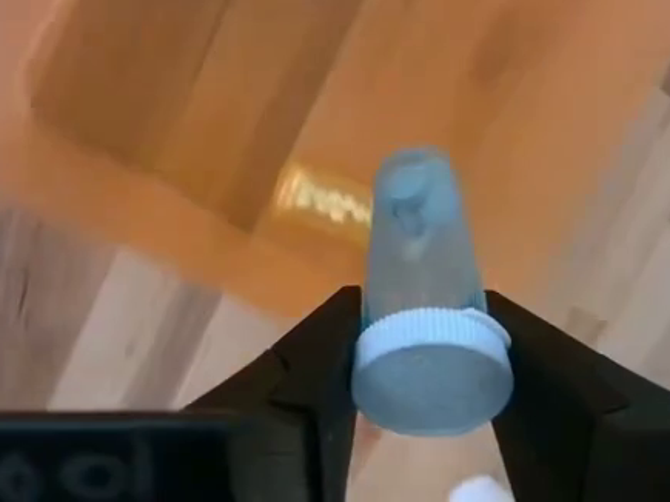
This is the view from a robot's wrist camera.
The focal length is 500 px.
<question>Plotting raw top-origin pixel (x, y) centers on a standard y-up chart, which point sits nearer the chart's top, the pale bluish pill bottle at (x=418, y=262) or the cap at (x=433, y=367)?</question>
<answer>The cap.</answer>
<question>Using the usual image convention with the origin at the top-left corner, which has a smaller row index: the pale bluish pill bottle at (x=418, y=262) or the cap at (x=433, y=367)?</question>
<answer>The pale bluish pill bottle.</answer>
